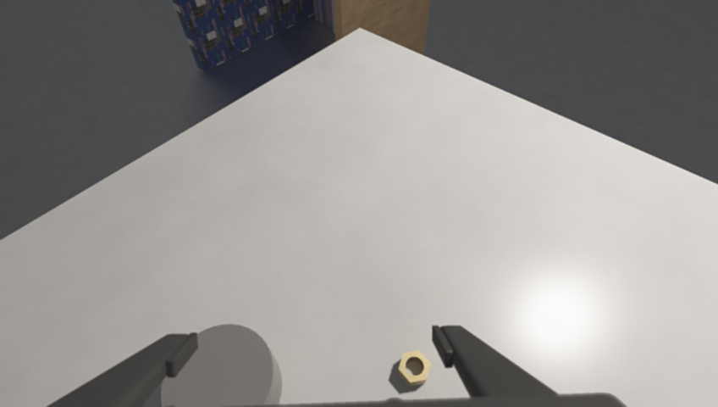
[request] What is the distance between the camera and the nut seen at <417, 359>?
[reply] Around 7 in.
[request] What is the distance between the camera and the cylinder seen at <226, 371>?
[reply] Around 6 in.
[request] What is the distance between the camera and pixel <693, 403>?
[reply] Around 7 in.
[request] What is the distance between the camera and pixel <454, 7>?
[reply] Around 91 in.
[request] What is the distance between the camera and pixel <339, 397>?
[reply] Around 7 in.
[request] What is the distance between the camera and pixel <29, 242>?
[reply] Around 9 in.
